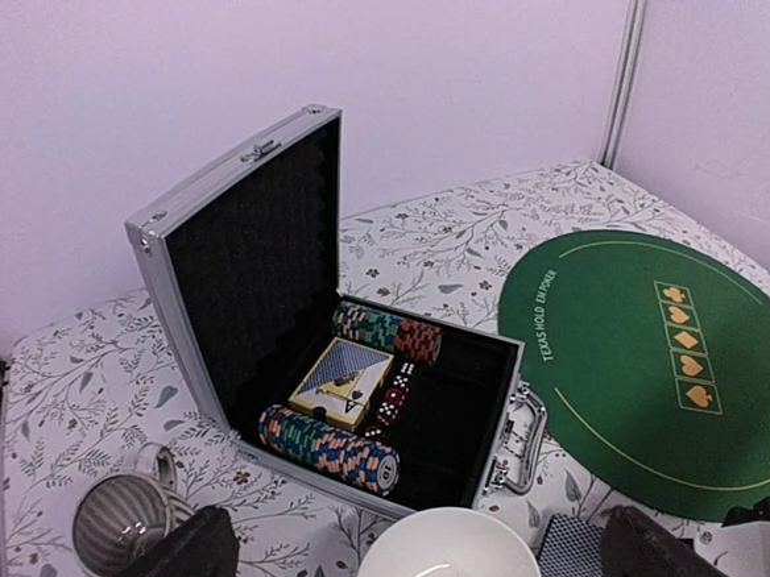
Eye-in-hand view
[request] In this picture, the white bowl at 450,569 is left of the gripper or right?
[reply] right
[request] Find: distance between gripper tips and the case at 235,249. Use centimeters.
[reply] 24.4
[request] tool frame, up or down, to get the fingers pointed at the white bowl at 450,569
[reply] down
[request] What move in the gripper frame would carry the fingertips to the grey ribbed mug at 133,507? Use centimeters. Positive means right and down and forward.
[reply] -22.0, 17.0, 12.1
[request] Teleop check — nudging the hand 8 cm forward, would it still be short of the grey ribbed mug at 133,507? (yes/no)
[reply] Yes
